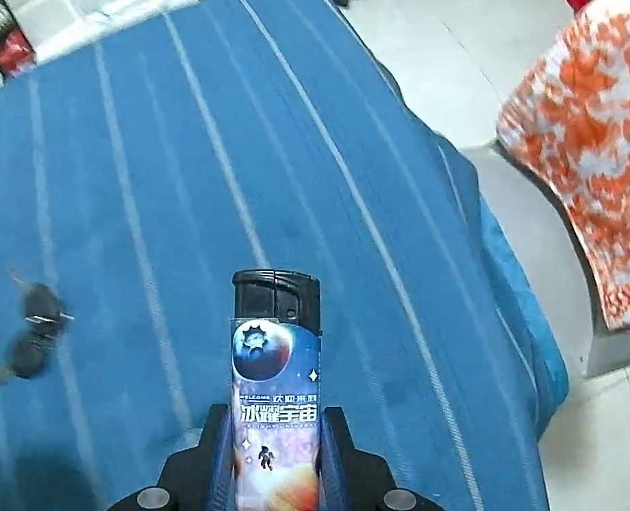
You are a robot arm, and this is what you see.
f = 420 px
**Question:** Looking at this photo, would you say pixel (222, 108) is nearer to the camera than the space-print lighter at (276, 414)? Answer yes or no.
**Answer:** No.

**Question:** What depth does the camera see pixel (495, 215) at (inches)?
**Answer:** 22.2 inches.

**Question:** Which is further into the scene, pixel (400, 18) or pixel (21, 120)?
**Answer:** Pixel (400, 18).

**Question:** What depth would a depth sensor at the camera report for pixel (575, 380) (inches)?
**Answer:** 19.0 inches.

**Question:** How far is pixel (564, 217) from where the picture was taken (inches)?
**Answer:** 22.2 inches.

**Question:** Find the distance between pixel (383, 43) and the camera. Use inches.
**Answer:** 50.6 inches.

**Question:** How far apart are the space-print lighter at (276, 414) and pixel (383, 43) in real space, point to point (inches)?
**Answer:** 56.2 inches.

